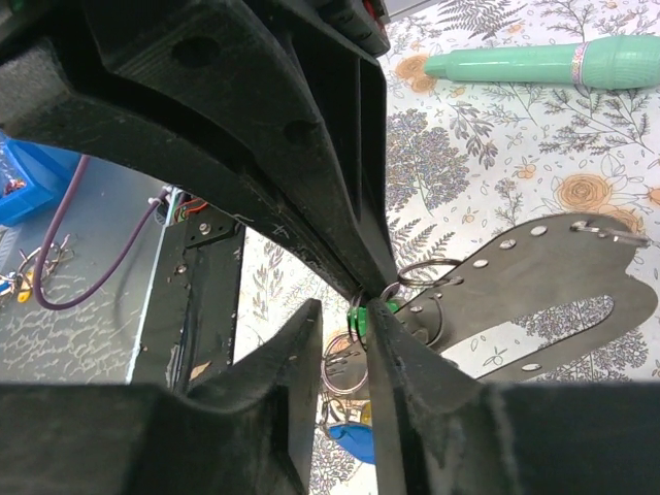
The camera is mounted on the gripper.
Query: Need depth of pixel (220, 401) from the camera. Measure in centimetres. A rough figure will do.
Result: I'd estimate 7 centimetres.
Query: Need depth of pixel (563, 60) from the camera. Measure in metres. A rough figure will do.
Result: 0.40 metres or so.
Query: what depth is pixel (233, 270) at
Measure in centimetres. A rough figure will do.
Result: Roughly 49 centimetres from the viewpoint.
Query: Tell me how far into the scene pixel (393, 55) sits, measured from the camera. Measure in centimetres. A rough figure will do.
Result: It's roughly 58 centimetres from the lens.
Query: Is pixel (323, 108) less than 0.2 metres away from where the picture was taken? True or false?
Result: true
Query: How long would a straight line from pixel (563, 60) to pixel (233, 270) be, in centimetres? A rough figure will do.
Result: Around 39 centimetres.
